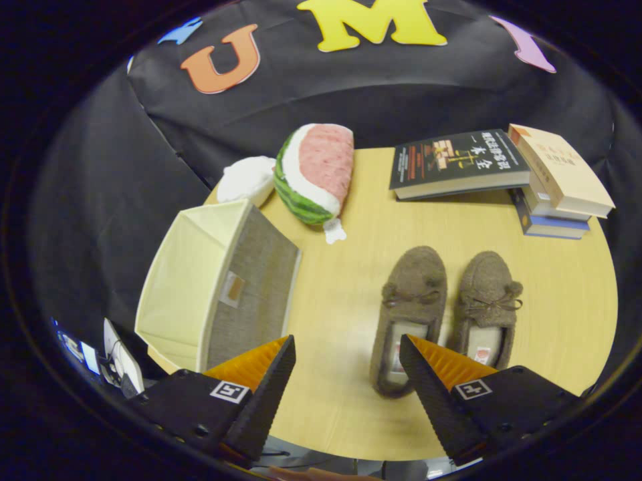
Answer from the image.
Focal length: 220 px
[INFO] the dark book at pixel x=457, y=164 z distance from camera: 308 mm
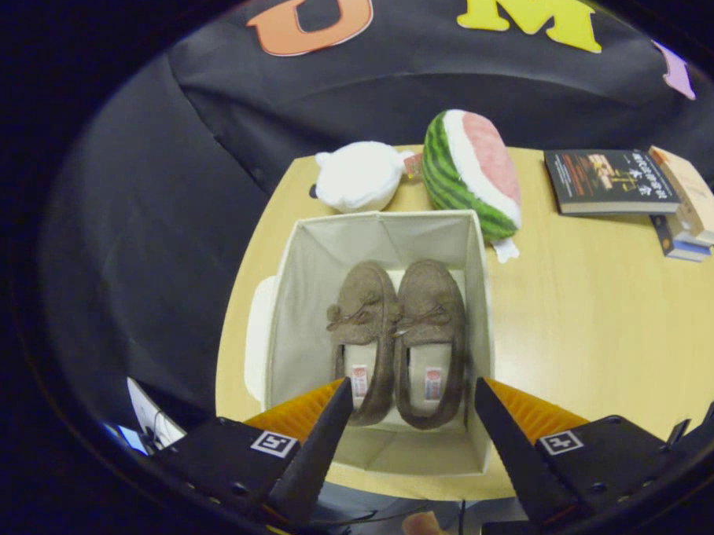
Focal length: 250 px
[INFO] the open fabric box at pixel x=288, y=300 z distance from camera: 260 mm
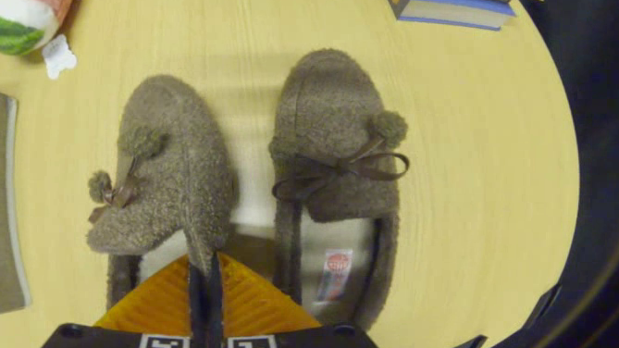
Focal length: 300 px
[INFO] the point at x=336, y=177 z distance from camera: 165 mm
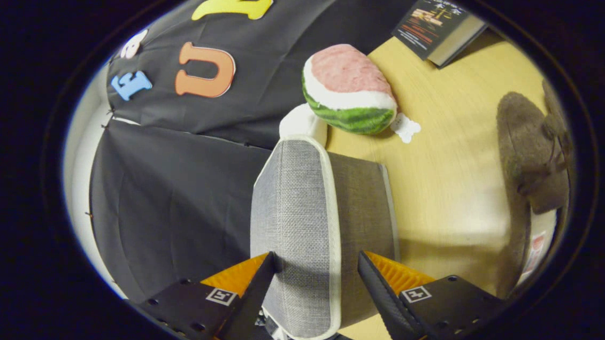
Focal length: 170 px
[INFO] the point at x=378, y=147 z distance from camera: 294 mm
